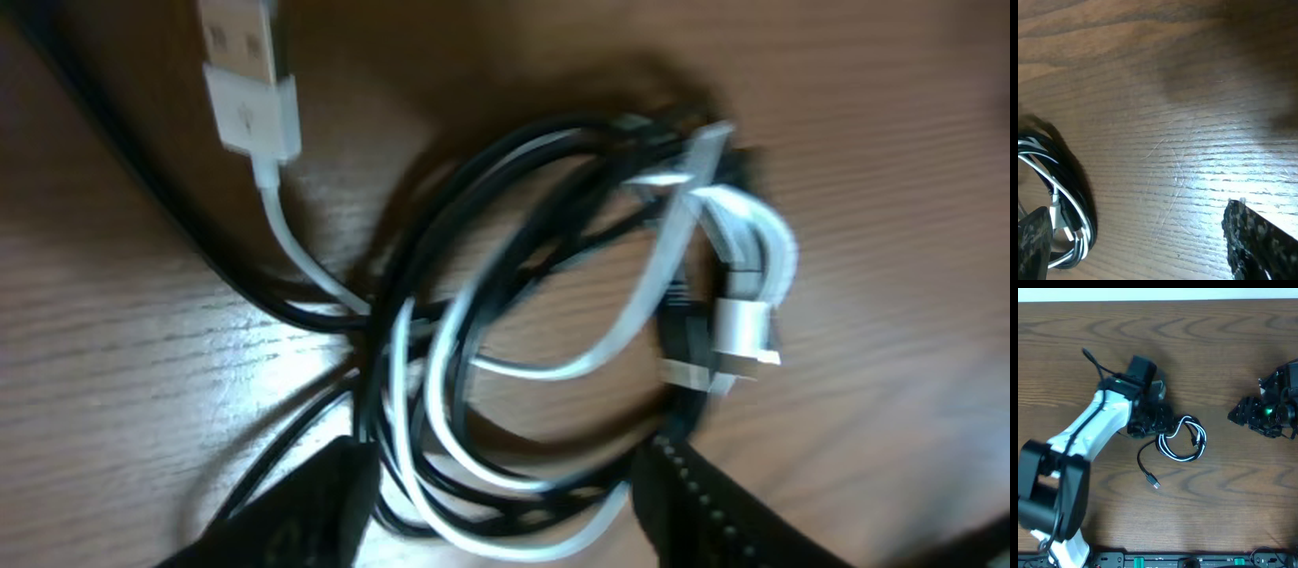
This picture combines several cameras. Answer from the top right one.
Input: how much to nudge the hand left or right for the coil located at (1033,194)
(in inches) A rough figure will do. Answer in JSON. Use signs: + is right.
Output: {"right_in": -4}
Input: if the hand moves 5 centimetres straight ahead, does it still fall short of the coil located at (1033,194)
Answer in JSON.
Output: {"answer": true}
